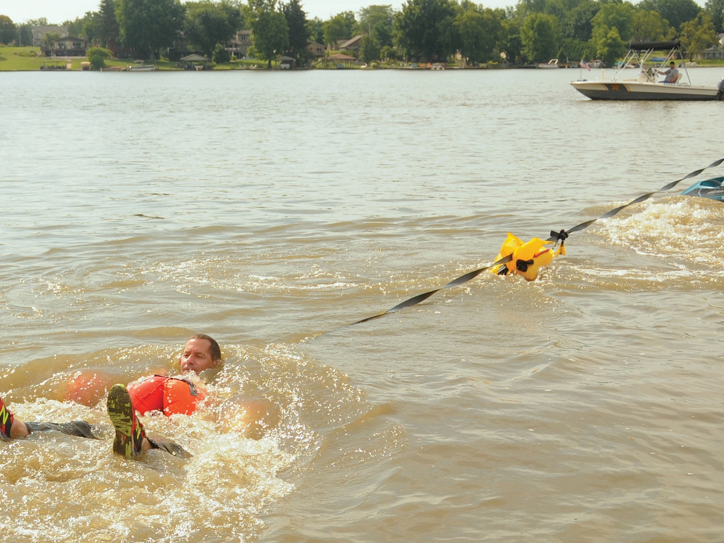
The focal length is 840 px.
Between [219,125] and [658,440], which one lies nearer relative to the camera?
[658,440]

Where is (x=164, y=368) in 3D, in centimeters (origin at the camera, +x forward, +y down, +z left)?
(652, 76, 155)

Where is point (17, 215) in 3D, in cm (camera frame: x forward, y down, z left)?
(1264, -85, 524)

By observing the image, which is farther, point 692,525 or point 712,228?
point 712,228

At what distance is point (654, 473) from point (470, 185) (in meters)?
11.7

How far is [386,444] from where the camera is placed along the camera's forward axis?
4.96 meters

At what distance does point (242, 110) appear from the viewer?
40993mm

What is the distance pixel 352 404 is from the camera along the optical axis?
5.60m

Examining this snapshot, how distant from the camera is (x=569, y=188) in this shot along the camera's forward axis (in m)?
15.6

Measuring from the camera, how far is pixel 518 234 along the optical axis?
37.4 ft

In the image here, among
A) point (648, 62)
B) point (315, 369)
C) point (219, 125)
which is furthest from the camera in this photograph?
point (648, 62)

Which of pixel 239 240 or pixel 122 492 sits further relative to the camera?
pixel 239 240

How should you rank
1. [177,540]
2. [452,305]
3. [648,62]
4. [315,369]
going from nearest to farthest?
[177,540], [315,369], [452,305], [648,62]

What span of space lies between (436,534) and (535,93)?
5612 centimetres

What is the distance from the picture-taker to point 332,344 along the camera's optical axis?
6863mm

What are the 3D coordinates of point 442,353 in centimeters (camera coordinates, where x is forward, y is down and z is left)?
(660, 65, -63)

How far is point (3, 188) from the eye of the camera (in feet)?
50.9

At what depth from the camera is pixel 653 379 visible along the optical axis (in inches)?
230

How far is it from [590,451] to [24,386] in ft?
13.3

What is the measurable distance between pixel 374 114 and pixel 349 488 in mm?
33356

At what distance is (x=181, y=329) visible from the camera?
7272 mm

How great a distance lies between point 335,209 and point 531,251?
5.38 metres

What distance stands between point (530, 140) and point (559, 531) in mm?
22140
